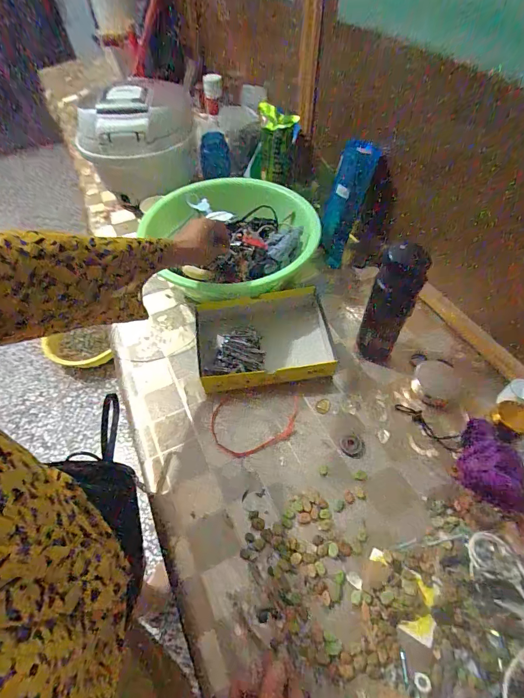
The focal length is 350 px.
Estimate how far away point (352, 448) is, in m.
0.529
